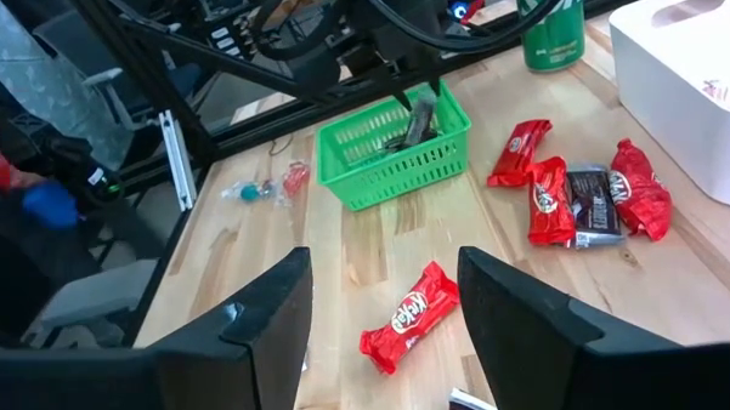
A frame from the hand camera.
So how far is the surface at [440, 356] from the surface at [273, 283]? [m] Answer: 0.22 m
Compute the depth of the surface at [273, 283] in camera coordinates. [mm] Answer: 80 mm
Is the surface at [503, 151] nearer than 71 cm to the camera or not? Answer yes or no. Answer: Yes
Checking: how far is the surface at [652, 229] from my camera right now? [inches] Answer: 11 in
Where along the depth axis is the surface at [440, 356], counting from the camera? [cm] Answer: 27 cm
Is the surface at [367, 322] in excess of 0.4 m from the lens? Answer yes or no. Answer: No
